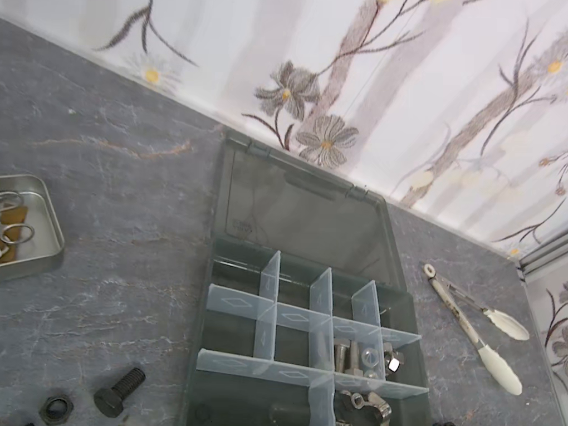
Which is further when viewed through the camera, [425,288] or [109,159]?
[425,288]

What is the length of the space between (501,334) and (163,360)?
594 millimetres

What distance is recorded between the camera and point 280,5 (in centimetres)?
51.5

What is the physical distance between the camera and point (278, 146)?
0.67 meters

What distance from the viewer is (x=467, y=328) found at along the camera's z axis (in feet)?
1.93

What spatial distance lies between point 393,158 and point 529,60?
249 millimetres

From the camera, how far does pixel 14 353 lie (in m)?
0.34

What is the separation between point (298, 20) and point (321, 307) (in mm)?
360

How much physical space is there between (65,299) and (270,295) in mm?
199

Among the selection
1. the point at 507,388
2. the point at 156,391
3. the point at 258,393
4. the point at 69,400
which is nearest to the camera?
the point at 69,400

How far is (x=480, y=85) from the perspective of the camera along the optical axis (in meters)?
0.56

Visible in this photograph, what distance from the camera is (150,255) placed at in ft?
1.45

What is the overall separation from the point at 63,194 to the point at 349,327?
352 mm

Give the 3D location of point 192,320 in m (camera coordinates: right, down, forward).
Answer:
(-0.097, 0.112, 0.421)

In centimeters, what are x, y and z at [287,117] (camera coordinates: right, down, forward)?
(1.1, -14.5, 63.4)

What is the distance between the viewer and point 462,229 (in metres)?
0.80

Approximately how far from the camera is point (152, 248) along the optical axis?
0.45m

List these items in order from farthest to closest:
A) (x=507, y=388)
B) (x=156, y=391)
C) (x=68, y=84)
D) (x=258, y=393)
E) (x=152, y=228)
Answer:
(x=507, y=388)
(x=68, y=84)
(x=152, y=228)
(x=258, y=393)
(x=156, y=391)

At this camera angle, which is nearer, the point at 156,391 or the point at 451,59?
the point at 156,391

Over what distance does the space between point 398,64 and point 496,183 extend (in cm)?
32.5

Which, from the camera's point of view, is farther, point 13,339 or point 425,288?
point 425,288

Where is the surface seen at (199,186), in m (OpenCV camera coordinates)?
(-0.109, -0.031, 0.523)

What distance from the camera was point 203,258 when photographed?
1.534 ft
